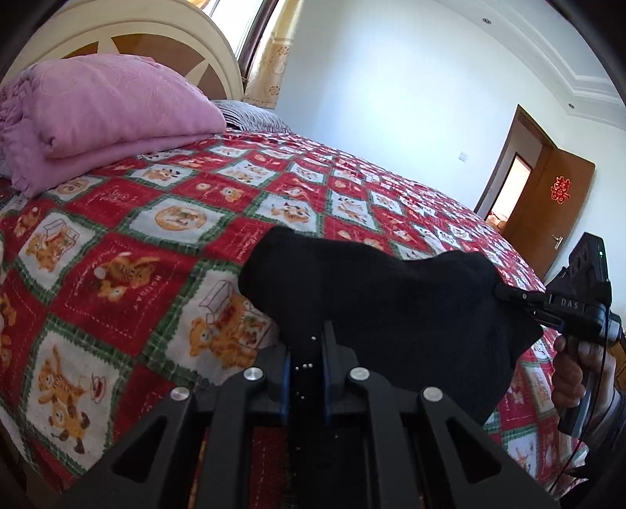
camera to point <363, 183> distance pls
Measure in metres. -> 0.588
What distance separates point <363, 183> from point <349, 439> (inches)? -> 23.5
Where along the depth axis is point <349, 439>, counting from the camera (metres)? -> 0.084
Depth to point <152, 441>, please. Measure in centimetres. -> 4.6
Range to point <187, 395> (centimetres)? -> 6.4
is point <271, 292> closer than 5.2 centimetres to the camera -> No
